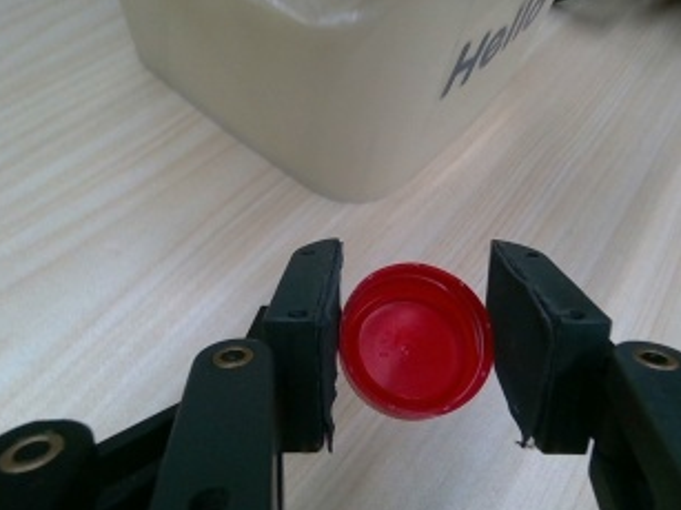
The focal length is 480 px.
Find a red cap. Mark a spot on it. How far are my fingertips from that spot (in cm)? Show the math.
Where the fingertips would meet: at (416, 289), depth ~ 11.4 cm
Red cap: at (415, 335), depth ~ 10.0 cm
Forward = object depth - fingertip depth = 10.0 - 11.4 = -1.4 cm
Right of the fingertips ~ -0.1 cm
Down from the fingertips ~ 0.9 cm
Distance = sqrt(forward**2 + right**2 + down**2) = sqrt((-1.4)**2 + (-0.1)**2 + 0.9**2) = 1.7 cm
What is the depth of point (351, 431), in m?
0.143
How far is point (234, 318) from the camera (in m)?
0.156
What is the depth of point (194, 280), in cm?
16.0
